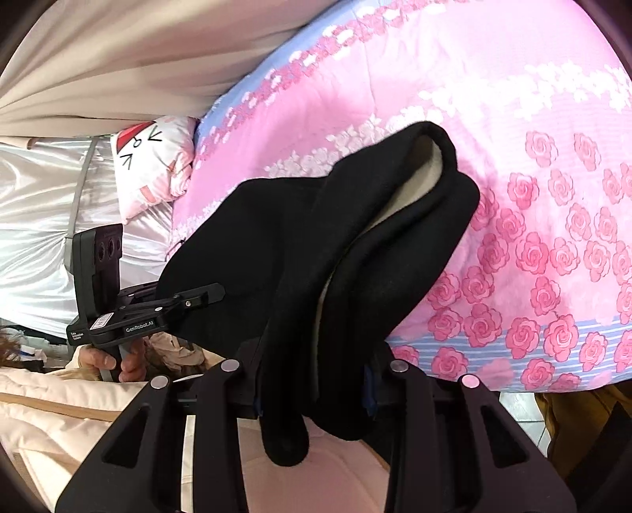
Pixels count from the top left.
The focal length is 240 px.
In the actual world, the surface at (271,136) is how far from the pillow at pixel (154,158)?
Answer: 647 mm
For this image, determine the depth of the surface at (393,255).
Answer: 80 mm
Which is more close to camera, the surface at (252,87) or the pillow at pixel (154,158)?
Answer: the surface at (252,87)
